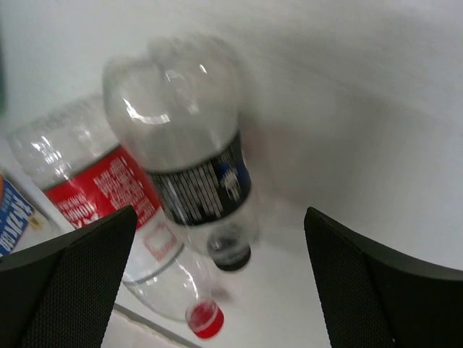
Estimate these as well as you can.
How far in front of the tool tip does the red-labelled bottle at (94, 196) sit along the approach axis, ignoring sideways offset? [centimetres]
2.0 cm
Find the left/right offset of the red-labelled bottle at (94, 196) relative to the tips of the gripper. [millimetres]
left: 79 mm
